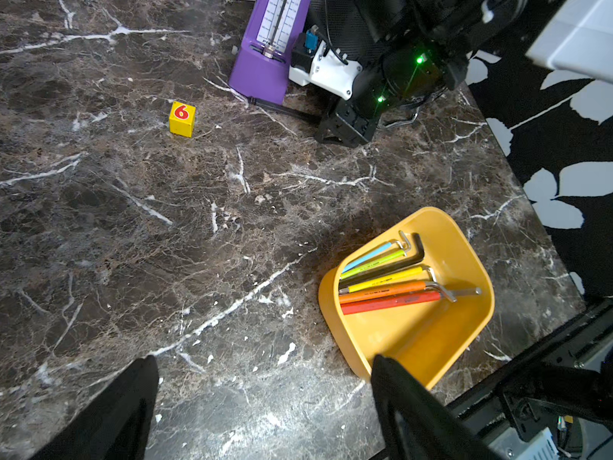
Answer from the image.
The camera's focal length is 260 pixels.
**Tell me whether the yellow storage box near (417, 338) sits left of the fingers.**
no

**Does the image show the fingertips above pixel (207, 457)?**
yes

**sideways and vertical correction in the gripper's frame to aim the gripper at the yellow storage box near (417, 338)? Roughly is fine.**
right 21 centimeters and down 22 centimeters

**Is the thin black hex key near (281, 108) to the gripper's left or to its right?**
right

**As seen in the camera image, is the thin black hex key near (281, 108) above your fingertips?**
yes

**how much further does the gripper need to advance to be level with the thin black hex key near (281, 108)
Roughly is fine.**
40 centimeters

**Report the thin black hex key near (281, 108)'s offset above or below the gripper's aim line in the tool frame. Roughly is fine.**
up 5 centimeters

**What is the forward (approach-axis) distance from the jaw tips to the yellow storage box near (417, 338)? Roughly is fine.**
20 centimeters

